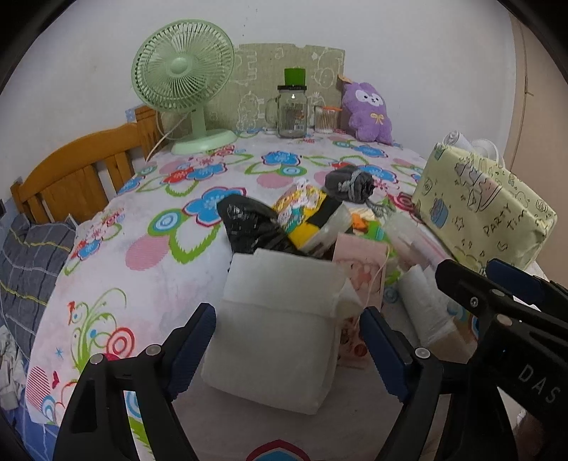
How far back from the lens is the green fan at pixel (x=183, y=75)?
Approximately 28.1 centimeters
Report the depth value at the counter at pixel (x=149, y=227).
Approximately 22.9 centimeters
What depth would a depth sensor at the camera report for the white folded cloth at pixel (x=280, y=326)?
Approximately 10.8 centimeters
